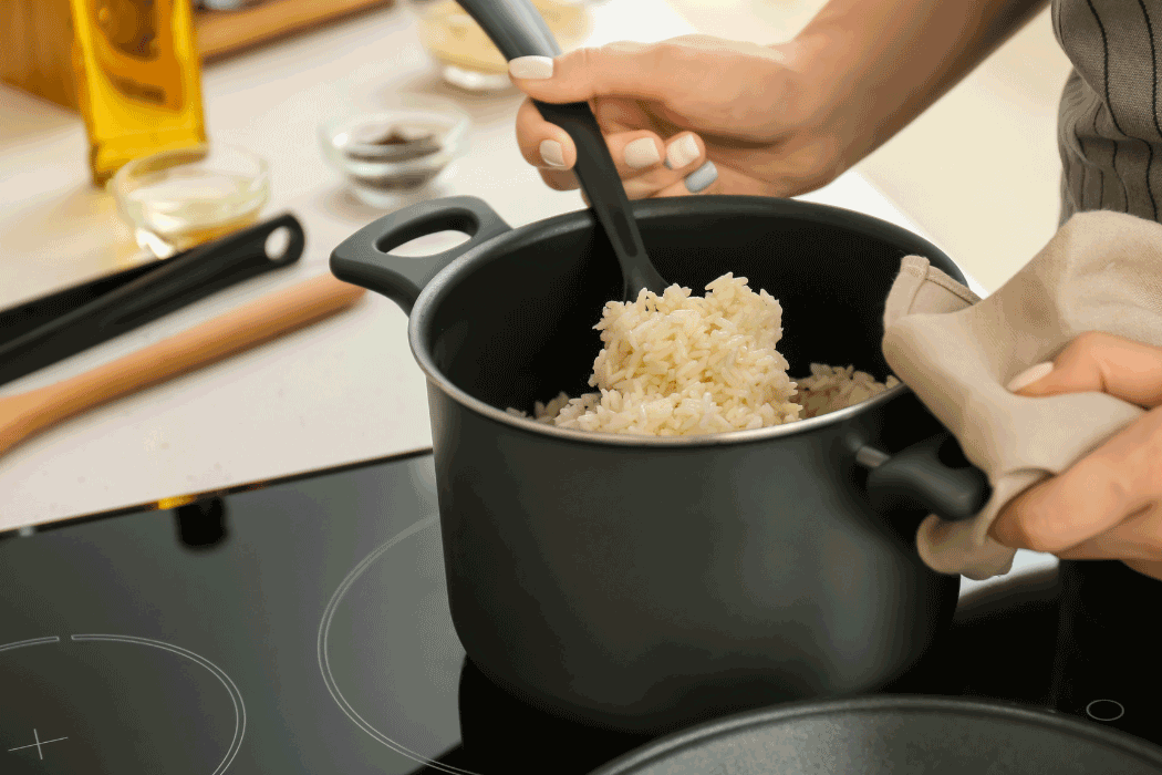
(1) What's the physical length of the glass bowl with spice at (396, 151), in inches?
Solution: 3.2 in
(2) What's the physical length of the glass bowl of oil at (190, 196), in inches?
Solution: 3.3 in
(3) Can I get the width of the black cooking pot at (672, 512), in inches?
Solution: 8.7 in
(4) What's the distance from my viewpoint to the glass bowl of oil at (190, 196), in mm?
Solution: 927 mm
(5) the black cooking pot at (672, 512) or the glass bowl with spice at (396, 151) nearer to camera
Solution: the black cooking pot
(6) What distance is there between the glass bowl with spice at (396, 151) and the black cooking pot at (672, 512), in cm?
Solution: 51.9 cm
